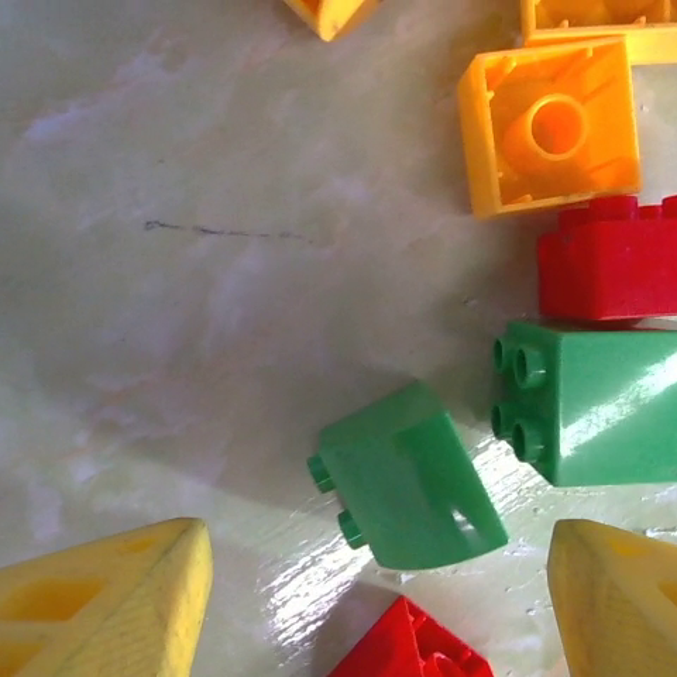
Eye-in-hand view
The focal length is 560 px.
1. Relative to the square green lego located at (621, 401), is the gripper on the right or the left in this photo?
Left.
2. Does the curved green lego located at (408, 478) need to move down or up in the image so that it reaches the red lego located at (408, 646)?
Down.
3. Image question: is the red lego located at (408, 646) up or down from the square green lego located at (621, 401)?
Down.
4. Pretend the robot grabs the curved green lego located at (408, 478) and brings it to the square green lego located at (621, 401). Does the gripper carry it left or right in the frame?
Right.
